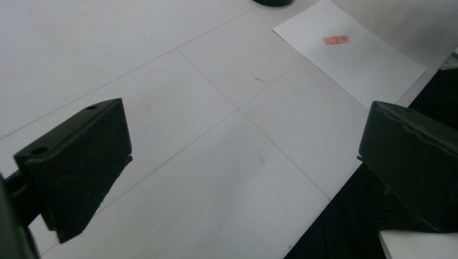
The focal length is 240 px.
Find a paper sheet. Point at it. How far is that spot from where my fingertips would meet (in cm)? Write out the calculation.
Where the fingertips would meet: pixel (239, 119), depth ≈ 10.8 cm
Paper sheet: pixel (358, 59), depth ≈ 26.3 cm
Ahead = object depth − fingertip depth = 26.3 − 10.8 = 15.5 cm
Right of the fingertips ≈ 14.1 cm
Down from the fingertips ≈ -7.4 cm
Distance = √(ahead² + right² + down²) = √(15.5² + 14.1² + (-7.4)²) = 22.2 cm
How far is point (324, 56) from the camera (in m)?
0.258
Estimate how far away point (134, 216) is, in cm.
16.1
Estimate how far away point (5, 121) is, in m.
0.180
